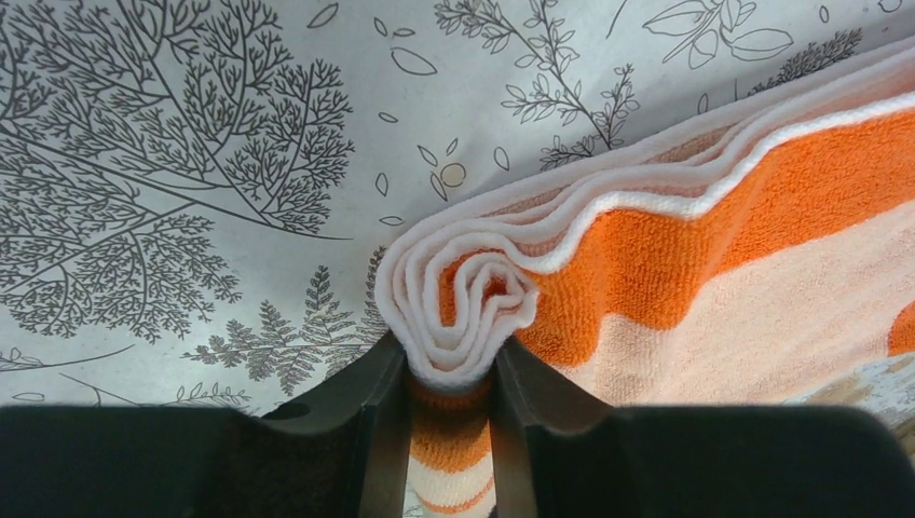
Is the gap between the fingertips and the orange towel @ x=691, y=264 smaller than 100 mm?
yes
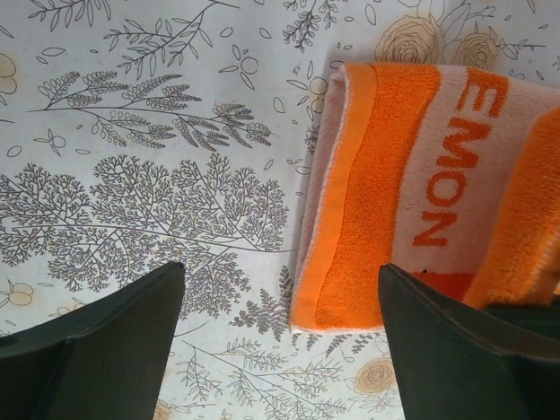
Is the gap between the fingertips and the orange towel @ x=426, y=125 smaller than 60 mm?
no
